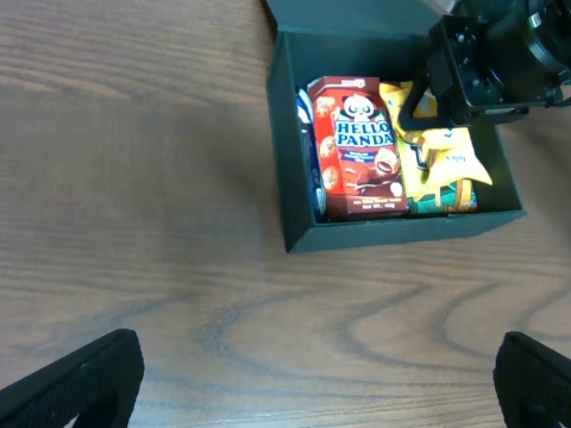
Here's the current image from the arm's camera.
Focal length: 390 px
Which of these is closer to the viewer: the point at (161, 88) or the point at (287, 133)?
the point at (287, 133)
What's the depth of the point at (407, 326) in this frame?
roughly 35.1 centimeters
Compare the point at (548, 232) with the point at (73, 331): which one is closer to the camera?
the point at (73, 331)
